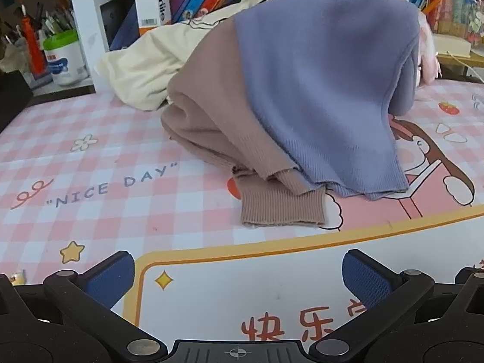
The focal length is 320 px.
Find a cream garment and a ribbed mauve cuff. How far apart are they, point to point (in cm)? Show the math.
Cream garment: at (138, 71), depth ≈ 47.4 cm
Ribbed mauve cuff: at (268, 204), depth ≈ 29.2 cm
Gap in the image plane ≈ 26.5 cm
Depth gap = 47.4 - 29.2 = 18.2 cm
Straight-line distance = √(gap in the image plane² + depth gap²) = √(26.5² + 18.2²) = 32.1 cm
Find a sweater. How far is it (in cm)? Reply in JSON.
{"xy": [330, 61], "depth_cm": 28.8}
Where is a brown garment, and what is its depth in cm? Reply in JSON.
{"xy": [210, 116], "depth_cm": 30.3}
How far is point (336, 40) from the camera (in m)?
0.28
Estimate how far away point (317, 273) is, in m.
0.24
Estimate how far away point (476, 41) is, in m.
0.52
